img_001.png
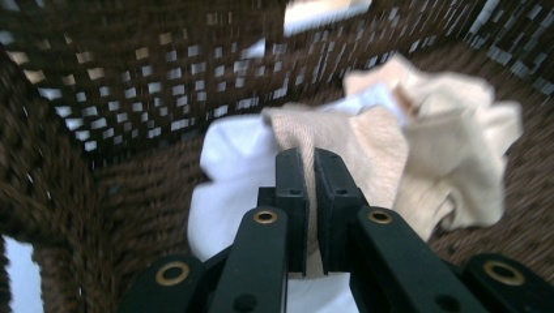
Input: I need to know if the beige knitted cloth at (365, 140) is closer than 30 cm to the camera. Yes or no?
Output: Yes.
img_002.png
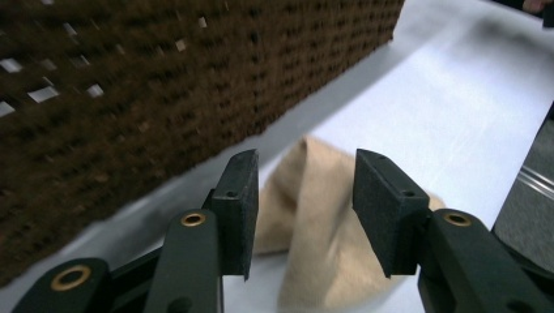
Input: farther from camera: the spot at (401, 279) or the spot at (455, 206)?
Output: spot at (455, 206)
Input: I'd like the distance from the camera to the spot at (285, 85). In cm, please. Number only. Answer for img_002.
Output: 18.8
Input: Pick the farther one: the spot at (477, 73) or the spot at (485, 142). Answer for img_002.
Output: spot at (477, 73)
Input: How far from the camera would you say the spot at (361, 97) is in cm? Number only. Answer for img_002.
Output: 23.6
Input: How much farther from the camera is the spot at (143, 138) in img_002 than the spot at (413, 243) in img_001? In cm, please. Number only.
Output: 6.6
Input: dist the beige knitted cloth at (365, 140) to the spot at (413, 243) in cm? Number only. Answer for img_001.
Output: 9.9
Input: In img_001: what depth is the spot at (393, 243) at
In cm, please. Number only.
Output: 6.2
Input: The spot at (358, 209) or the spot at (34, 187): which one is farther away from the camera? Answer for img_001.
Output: spot at (34, 187)
